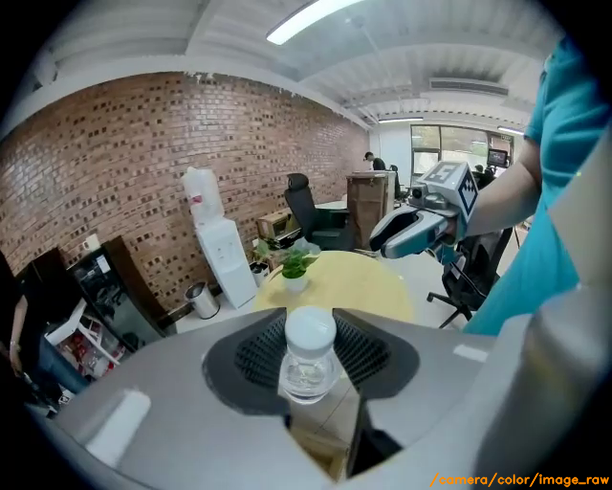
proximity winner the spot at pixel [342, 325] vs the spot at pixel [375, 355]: spot at pixel [375, 355]
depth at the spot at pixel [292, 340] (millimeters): 93
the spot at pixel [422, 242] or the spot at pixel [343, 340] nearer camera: spot at pixel [343, 340]
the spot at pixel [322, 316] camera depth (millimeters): 101
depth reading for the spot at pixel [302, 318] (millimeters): 100
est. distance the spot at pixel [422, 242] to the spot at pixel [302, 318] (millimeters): 165
